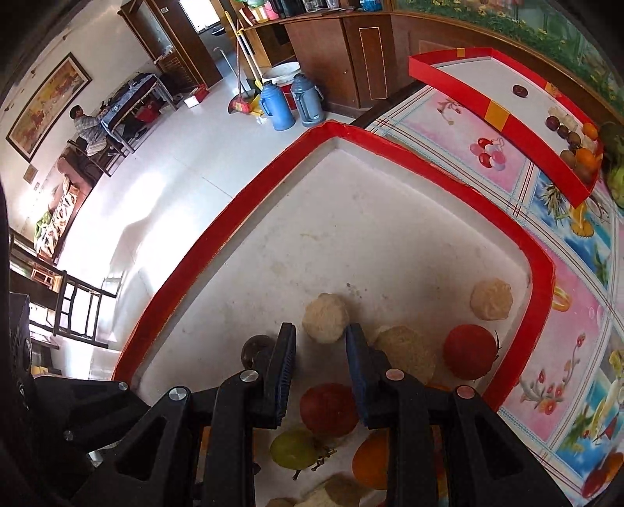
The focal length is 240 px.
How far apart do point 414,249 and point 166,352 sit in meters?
0.200

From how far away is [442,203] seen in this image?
0.149m

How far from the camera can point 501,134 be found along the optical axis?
173mm

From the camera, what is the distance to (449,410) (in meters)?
0.063

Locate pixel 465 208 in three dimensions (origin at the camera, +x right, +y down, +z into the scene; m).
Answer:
(0.099, -0.040, 0.136)

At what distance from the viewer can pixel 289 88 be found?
1.197m

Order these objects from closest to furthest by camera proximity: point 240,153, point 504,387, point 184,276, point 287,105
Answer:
point 504,387, point 184,276, point 287,105, point 240,153

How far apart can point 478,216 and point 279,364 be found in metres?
0.149

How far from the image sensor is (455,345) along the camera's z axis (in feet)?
0.344

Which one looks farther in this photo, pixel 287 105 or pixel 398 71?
pixel 287 105

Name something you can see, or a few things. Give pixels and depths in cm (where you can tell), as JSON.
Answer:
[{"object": "grape", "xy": [292, 448], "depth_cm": 10.3}, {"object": "orange", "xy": [370, 460], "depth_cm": 9.0}, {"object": "tray", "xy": [218, 241], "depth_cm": 15.7}, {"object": "flowered tablecloth", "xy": [565, 296]}, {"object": "red fruit", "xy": [329, 409], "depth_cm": 10.3}]

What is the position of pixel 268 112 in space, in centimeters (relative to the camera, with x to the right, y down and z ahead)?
(-32.2, -100.7, 129.3)

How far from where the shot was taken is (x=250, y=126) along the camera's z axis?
61.20 inches

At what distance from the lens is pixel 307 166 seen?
178 millimetres

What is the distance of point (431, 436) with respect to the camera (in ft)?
0.159

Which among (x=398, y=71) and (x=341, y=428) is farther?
(x=398, y=71)

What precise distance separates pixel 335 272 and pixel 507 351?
125 mm

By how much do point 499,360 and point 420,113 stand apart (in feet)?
0.757
